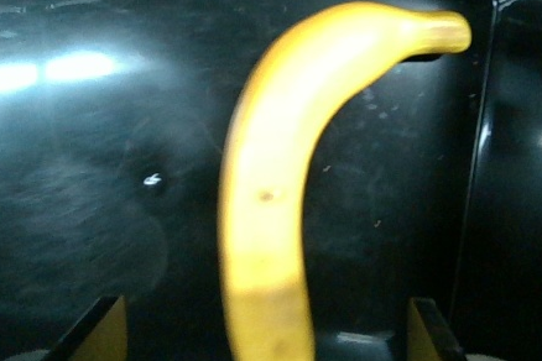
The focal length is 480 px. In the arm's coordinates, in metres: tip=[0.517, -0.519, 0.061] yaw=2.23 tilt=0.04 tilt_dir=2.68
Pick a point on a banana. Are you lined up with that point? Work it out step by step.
Banana: pixel (344, 46)
Where the gripper would land: (269, 295)
Error right in the image: about 0.032 m
Error up in the image: about 0.098 m
Image right, in the arm's axes = (cos(yaw), sin(yaw)) = (cos(2.23), sin(2.23)) = (-0.612, 0.790)
Image up, in the arm's axes = (-sin(yaw), cos(yaw)) = (-0.790, -0.612)
Move = error right * image right + error up * image up = 0.032 * (-0.612, 0.790) + 0.098 * (-0.790, -0.612) = (-0.097, -0.035) m
Target = tip + move = (0.517, -0.519) + (-0.097, -0.035) = (0.420, -0.554) m
Distance to move = sqrt((-0.097)^2 + (-0.035)^2) = 0.103 m
Lined up (within 0.02 m)? 0.103 >= 0.02, so no
